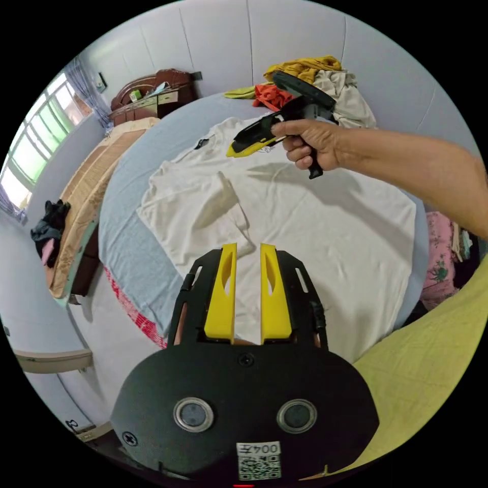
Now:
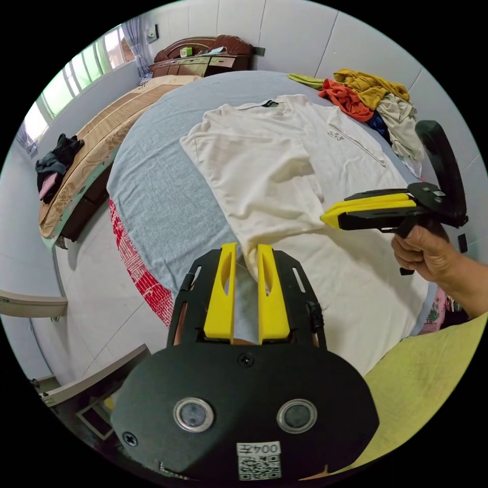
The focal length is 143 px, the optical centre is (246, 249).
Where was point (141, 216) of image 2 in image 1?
[127, 276]
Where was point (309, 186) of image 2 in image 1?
[231, 219]
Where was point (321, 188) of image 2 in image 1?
[244, 216]
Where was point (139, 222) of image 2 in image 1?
[126, 280]
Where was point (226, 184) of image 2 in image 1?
[170, 241]
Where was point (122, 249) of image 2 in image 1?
[121, 301]
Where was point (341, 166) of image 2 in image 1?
[268, 182]
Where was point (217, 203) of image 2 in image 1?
[168, 257]
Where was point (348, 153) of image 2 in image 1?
[278, 162]
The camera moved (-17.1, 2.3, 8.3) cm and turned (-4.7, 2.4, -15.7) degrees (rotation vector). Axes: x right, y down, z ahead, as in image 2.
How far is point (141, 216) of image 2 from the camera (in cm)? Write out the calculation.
Same point in image 1: (127, 276)
Lens distortion: too large to triangulate
Estimated depth ≈ 26.7 cm
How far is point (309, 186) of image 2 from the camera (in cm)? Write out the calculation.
Same point in image 1: (231, 219)
Lens distortion: too large to triangulate
Estimated depth ≈ 30.2 cm
